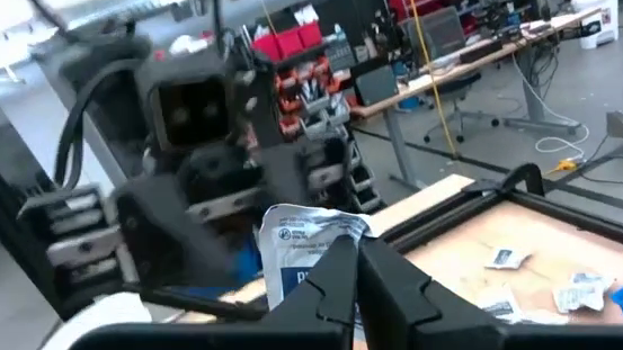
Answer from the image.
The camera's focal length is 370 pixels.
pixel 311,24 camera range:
2.13 meters.
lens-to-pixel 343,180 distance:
0.26 meters.
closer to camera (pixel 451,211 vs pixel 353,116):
Pixel 451,211.
